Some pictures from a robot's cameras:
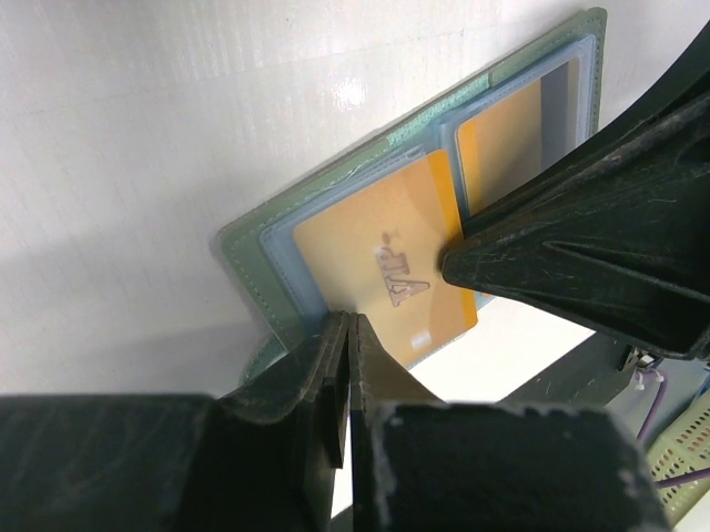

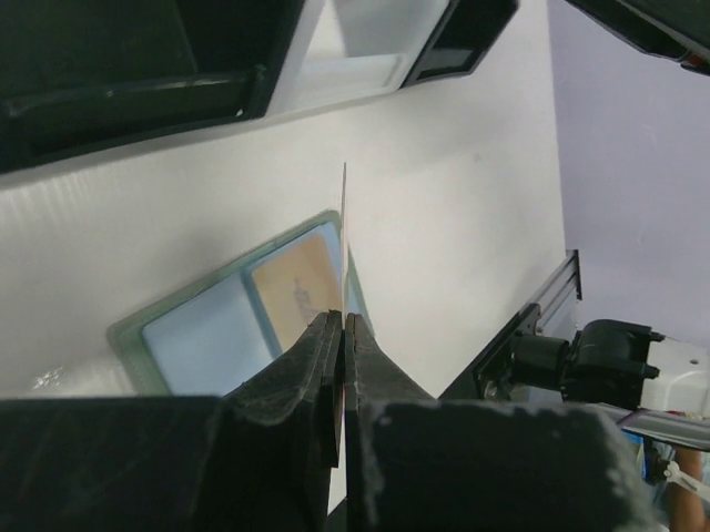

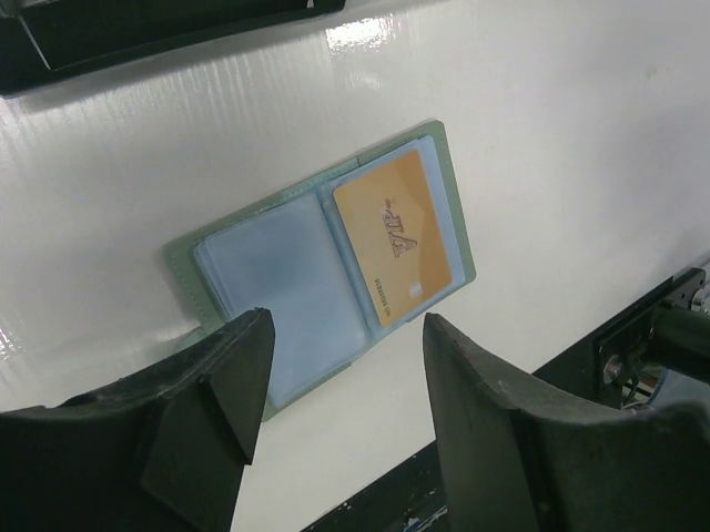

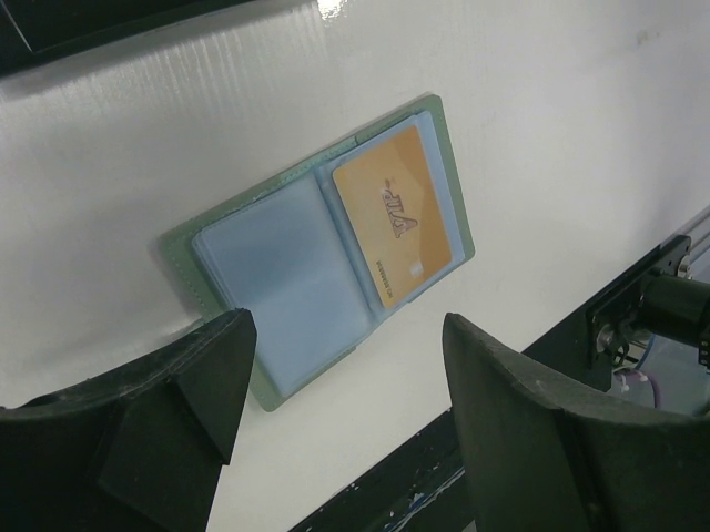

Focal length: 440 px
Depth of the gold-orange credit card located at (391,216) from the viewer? 23.4 cm
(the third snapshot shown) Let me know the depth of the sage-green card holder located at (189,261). 19.4 cm
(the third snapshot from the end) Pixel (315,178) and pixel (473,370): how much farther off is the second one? 18.4 cm
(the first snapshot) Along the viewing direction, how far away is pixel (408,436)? 3.2 cm
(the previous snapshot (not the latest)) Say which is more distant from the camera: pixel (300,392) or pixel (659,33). pixel (659,33)
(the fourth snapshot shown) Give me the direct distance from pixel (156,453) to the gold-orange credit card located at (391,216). 17.3 cm
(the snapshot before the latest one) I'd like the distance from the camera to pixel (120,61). 14.1 cm
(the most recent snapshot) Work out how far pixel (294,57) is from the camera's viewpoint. 19.0 cm
